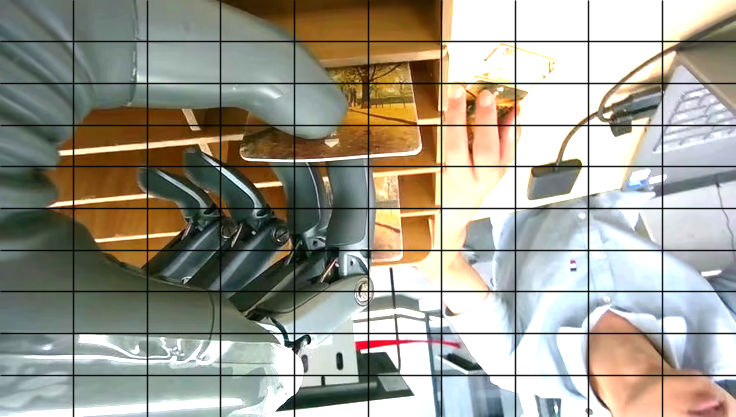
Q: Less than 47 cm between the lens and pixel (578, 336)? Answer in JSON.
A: {"estimate": false}
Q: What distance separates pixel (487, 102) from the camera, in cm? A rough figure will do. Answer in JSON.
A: {"estimate_cm": 30}
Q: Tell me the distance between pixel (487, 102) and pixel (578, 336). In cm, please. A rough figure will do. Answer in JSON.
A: {"estimate_cm": 46}
